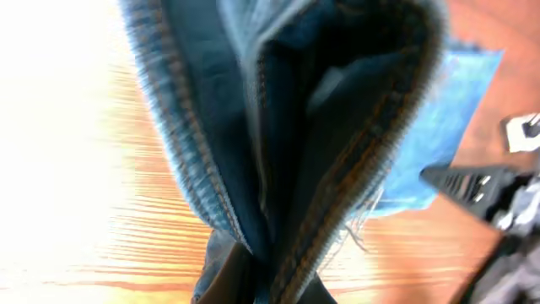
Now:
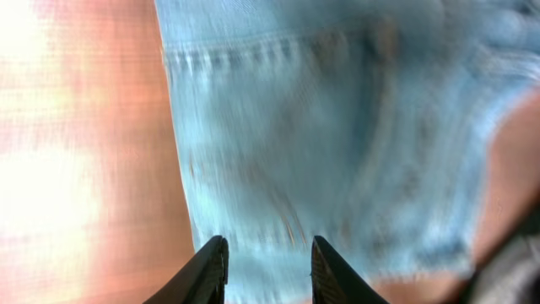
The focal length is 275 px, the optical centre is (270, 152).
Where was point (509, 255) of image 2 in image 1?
[493, 270]
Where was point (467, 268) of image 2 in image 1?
[464, 280]
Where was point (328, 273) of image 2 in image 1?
on the gripper
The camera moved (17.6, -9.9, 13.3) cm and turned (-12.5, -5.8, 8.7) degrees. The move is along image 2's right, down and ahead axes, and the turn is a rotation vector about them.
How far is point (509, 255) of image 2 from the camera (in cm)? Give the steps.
In image 1: (493, 270)
Lens distortion: small
With the camera's turn undone = (493, 270) rotated by (12.5, 5.8, -8.7) degrees = (540, 174)
Shift in y = 174 - 255 = -81 px
Pixels from centre = 174 - 152 = 22 px
Depth = (focal length · move down - pixels from centre · move ahead) / shift = (275 · (-9.9) - 22 · 13.3) / (-81) = (-2722.5 - 292.6) / (-81) = -3015.1 / (-81) = 37.2 cm
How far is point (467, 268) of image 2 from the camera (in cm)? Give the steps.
In image 1: (464, 280)
Lens distortion: small
With the camera's turn undone = (464, 280) rotated by (12.5, 5.8, -8.7) degrees = (508, 188)
Shift in y = 188 - 268 = -80 px
Pixels from centre = 188 - 152 = 36 px
Depth = (focal length · move down - pixels from centre · move ahead) / shift = (275 · (-9.9) - 36 · 13.3) / (-80) = (-2722.5 - 478.8) / (-80) = -3201.3 / (-80) = 40.0 cm
